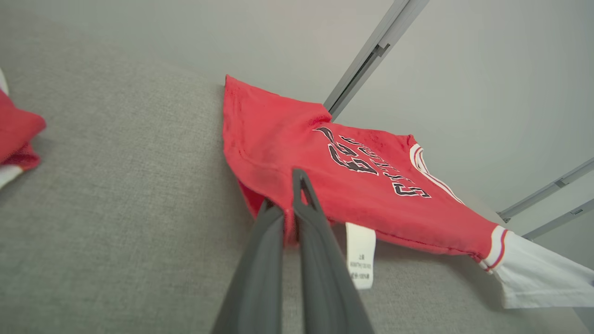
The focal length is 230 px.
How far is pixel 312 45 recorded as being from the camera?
55.4 cm

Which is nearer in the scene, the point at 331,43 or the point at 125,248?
the point at 125,248

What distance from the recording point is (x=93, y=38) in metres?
0.262

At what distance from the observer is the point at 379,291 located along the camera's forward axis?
18.7cm

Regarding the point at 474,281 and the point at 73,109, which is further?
the point at 474,281

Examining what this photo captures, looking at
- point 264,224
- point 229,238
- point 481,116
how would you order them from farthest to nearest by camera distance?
1. point 481,116
2. point 229,238
3. point 264,224

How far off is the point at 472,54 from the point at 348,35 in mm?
344

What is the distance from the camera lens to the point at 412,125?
2.381 ft

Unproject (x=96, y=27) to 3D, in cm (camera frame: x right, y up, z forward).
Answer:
(-45.4, 30.8, 49.2)

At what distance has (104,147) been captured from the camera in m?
0.161

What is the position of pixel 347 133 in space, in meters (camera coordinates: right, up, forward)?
(0.091, 0.050, 0.399)

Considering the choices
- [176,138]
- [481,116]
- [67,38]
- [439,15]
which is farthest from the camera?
[481,116]

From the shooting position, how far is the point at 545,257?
24.8 cm

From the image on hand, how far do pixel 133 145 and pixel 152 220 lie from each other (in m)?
0.068

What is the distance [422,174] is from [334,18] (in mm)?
397

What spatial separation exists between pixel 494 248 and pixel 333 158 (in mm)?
206

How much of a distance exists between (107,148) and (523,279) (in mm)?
423

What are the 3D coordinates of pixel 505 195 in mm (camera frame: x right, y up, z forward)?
(943, -154, 983)

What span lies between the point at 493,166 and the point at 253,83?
94.4 cm

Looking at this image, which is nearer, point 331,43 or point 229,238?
point 229,238

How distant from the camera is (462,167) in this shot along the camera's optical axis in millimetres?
857

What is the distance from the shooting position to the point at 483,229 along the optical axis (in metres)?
0.270

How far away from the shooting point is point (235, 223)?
0.167 m
